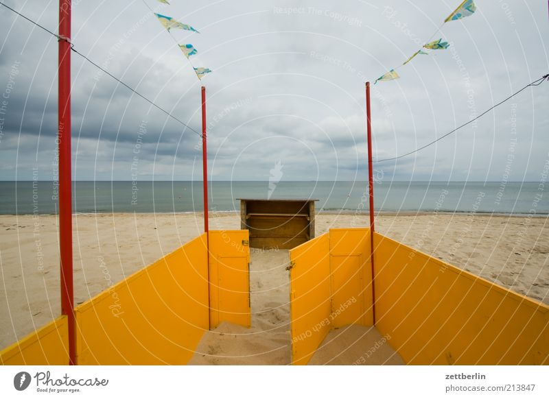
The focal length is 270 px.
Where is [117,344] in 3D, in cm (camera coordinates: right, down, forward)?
(-136, 125, 238)

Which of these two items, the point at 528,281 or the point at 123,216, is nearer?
the point at 528,281

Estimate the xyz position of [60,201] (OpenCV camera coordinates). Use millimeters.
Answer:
(-1374, 15, 1761)

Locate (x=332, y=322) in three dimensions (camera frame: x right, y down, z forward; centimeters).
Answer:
(95, 202, 451)

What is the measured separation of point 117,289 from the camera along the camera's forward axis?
2301 millimetres

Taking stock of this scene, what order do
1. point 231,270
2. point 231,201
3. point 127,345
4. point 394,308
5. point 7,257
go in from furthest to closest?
1. point 231,201
2. point 7,257
3. point 231,270
4. point 394,308
5. point 127,345

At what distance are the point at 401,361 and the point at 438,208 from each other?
26.2 metres

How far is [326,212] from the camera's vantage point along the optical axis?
22250mm

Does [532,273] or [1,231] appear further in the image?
[1,231]

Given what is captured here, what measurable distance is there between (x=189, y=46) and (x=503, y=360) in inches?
189

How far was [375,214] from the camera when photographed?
2081 cm

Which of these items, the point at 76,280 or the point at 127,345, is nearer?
the point at 127,345

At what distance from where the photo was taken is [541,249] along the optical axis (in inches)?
364

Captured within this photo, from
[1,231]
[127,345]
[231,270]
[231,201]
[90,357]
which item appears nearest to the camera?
[90,357]

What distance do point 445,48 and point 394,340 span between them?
409 centimetres

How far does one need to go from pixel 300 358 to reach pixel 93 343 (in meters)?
2.40

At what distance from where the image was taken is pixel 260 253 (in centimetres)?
887

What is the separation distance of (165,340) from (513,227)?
16.7 metres

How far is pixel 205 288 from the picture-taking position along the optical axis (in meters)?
4.68

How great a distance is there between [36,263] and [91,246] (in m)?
2.02

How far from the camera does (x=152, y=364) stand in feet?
9.43

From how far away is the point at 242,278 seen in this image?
15.8 feet

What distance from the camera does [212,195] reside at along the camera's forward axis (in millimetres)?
45500
